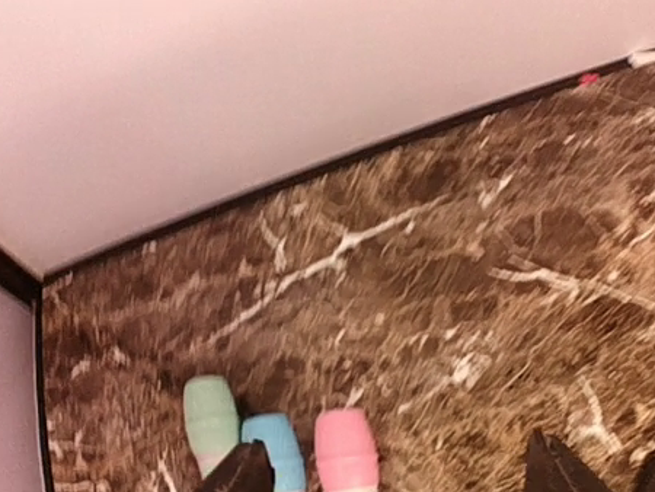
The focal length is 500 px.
Say the robot moves its gripper 40 cm forward in the direction it's pointing. Would the fingertips end up short of where they'd be level with the pink microphone at (345, 446)? Return a boolean.
false

Based on the image, should the gripper go right or left to line up with the pink microphone at (345, 446)?
left

Moving 8 cm along the pointing direction, do the gripper's fingertips overshoot the blue microphone at (280, 434)? Return a boolean.
false

Answer left or right: which side of the blue microphone at (280, 434) is the hand on in the photo?
right

